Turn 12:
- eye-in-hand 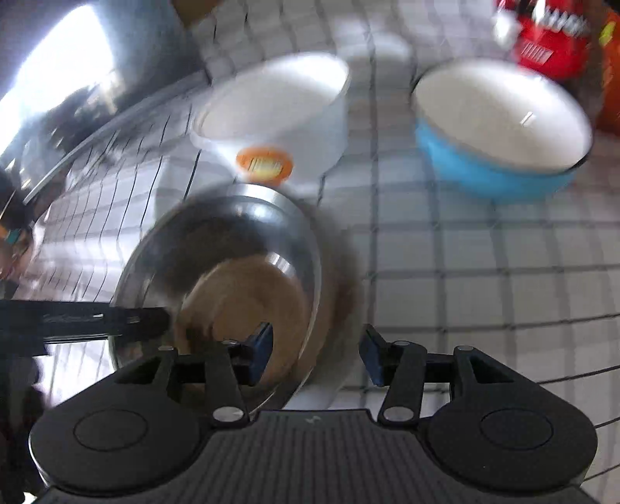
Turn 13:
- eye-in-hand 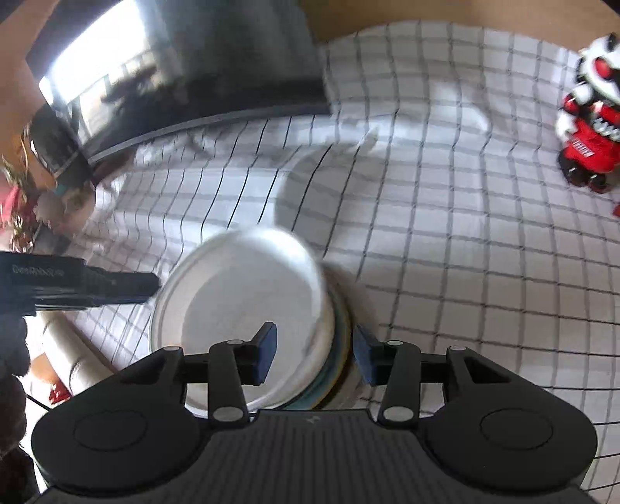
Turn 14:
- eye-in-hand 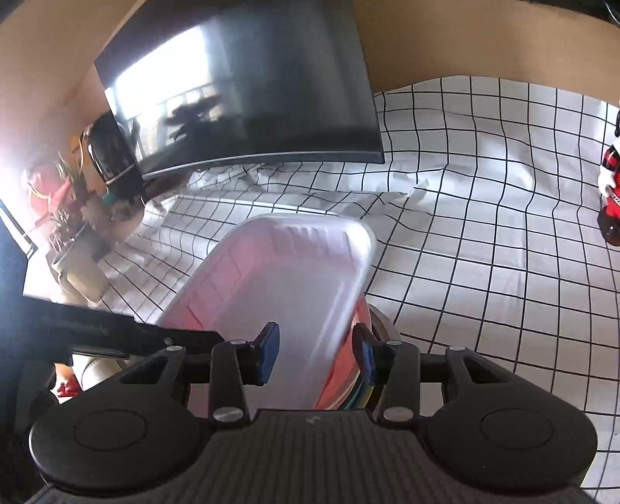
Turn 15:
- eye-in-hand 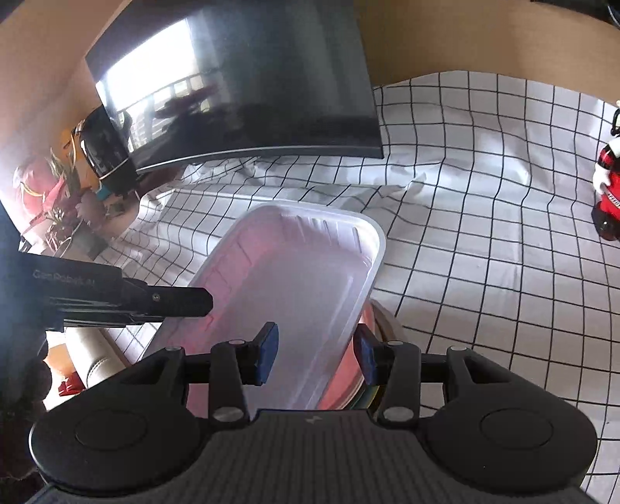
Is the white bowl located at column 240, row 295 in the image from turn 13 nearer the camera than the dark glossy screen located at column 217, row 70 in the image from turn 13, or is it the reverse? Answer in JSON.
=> {"value": "white bowl"}
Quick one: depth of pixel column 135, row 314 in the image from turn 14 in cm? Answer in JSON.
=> {"value_cm": 47.0}
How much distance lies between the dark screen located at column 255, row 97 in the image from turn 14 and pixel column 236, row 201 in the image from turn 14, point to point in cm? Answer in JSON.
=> {"value_cm": 18.8}
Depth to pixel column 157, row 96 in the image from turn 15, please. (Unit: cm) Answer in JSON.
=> {"value_cm": 48.1}
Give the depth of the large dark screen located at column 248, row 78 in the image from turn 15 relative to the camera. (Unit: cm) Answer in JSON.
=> {"value_cm": 37.1}
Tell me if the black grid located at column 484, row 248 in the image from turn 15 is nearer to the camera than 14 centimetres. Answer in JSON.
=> {"value": false}
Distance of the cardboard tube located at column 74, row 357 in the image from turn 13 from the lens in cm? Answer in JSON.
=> {"value_cm": 33.4}
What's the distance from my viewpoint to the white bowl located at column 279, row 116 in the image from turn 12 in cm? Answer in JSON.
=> {"value_cm": 28.0}
